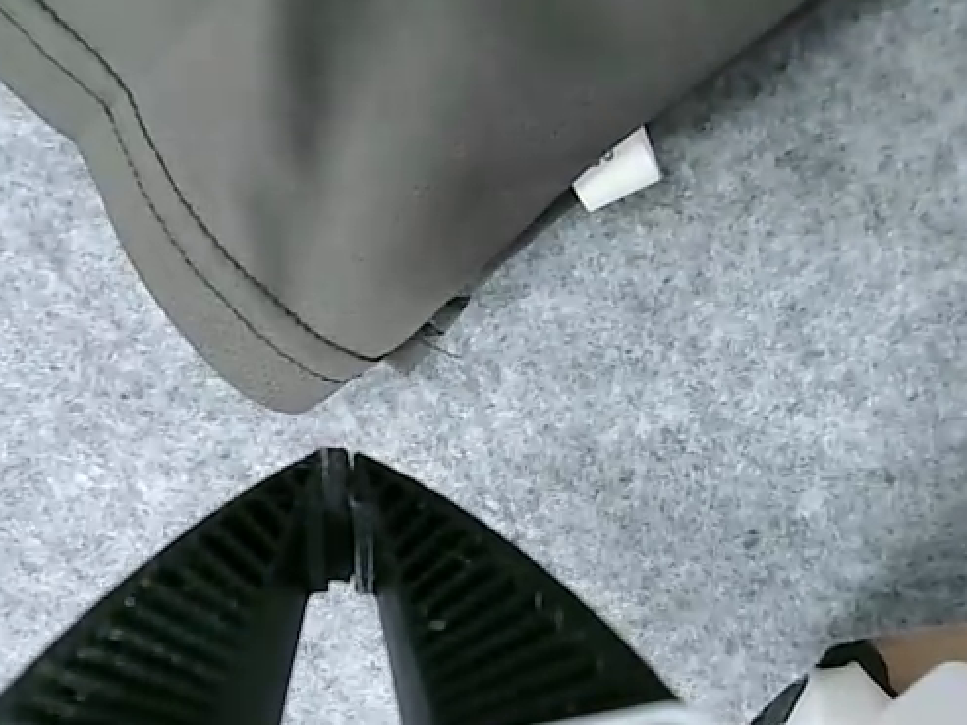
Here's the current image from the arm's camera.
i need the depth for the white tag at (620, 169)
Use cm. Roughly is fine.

Roughly 16 cm.

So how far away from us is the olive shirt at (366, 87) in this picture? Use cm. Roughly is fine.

It's 16 cm away.

